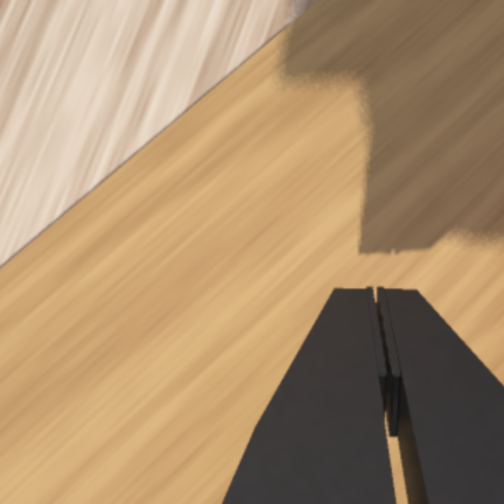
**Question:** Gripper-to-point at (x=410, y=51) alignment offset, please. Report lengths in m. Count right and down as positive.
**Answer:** (0.011, -0.045)

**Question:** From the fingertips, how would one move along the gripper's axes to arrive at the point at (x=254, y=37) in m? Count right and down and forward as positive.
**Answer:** (-0.027, -0.048, 0.053)

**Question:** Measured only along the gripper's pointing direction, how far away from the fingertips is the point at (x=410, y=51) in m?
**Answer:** 0.053

